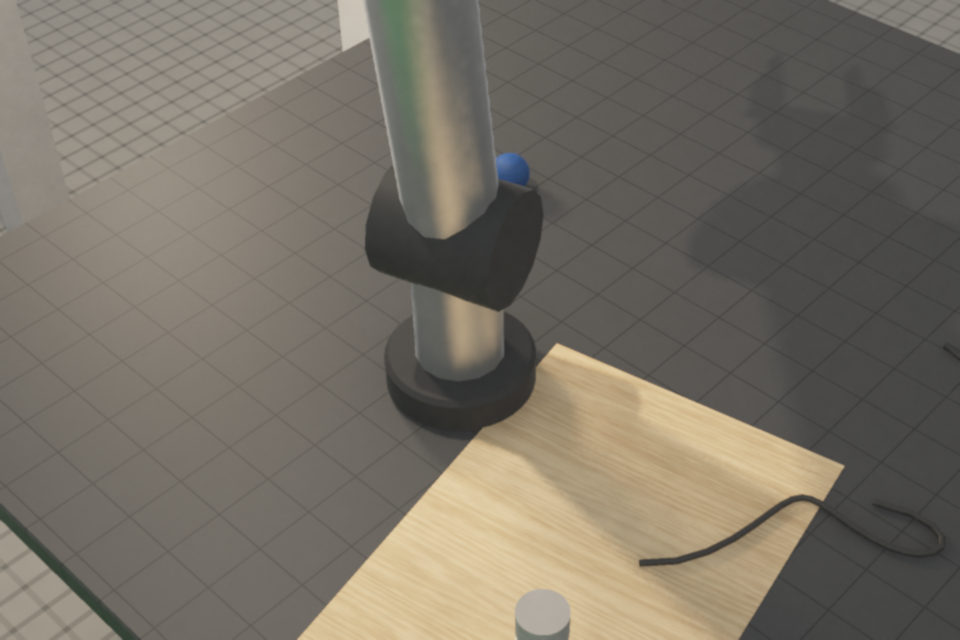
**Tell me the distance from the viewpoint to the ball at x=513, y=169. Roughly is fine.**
Around 1.4 metres.

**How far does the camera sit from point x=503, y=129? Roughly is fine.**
Around 1.5 metres.

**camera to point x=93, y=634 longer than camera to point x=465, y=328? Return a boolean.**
True

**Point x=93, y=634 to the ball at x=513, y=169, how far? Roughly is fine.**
Around 1.0 metres.

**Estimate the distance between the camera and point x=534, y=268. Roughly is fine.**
Around 1.3 metres.

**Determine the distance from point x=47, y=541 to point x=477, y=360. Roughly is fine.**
Around 0.4 metres.

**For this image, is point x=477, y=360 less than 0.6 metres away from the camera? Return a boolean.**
False

